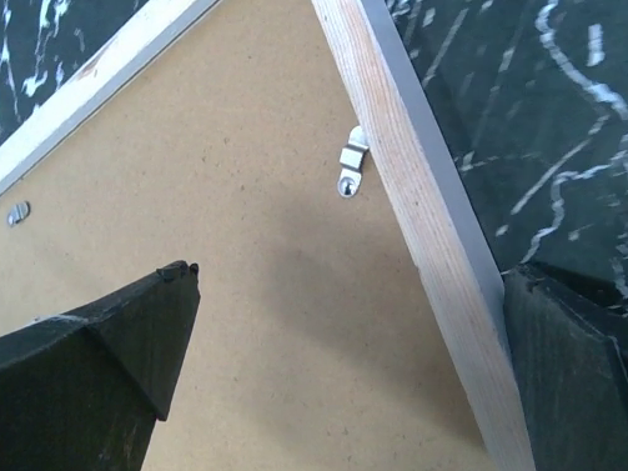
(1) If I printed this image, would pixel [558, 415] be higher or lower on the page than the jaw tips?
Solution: lower
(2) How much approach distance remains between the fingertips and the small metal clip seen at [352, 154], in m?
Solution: 0.044
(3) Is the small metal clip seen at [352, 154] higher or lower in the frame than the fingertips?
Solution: higher
